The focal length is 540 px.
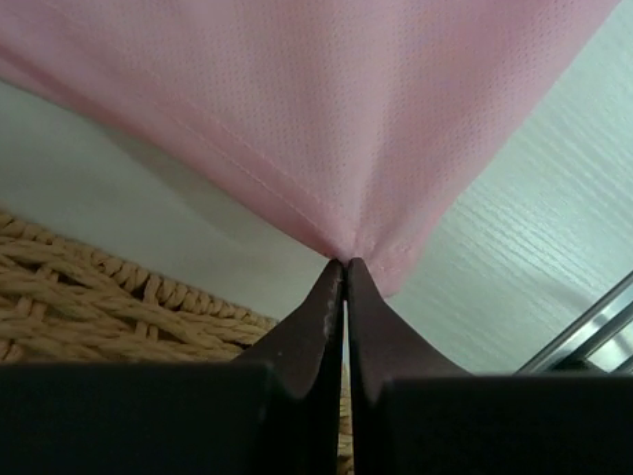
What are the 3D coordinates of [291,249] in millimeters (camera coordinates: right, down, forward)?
(-9, 4, 197)

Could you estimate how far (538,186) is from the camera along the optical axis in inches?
7.69

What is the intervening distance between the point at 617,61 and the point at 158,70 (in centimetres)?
14.8

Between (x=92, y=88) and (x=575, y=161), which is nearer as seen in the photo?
(x=92, y=88)

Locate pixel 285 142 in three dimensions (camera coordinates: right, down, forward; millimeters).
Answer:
(-10, -30, 168)

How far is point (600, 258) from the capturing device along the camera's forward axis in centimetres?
22.0

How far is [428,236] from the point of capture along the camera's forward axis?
7.93 inches

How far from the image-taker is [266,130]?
0.545 feet

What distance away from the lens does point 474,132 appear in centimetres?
16.8

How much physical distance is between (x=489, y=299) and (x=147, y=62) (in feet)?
0.521

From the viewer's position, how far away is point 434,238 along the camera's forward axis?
0.663ft

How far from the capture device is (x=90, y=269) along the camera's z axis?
0.174 m

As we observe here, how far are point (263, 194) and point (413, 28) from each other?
0.069m

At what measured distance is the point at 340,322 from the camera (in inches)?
4.37

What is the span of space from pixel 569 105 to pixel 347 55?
81 mm

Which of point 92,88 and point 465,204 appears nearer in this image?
point 92,88

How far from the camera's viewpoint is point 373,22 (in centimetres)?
15.3

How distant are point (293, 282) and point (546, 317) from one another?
4.51 inches

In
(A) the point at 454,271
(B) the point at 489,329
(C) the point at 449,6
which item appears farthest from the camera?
(B) the point at 489,329

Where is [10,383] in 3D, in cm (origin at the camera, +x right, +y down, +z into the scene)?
(-2.0, 0.9, 3.6)

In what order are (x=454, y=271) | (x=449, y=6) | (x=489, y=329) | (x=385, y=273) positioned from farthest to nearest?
(x=489, y=329)
(x=454, y=271)
(x=385, y=273)
(x=449, y=6)

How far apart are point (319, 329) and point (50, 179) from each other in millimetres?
116

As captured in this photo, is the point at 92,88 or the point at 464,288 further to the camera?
the point at 464,288
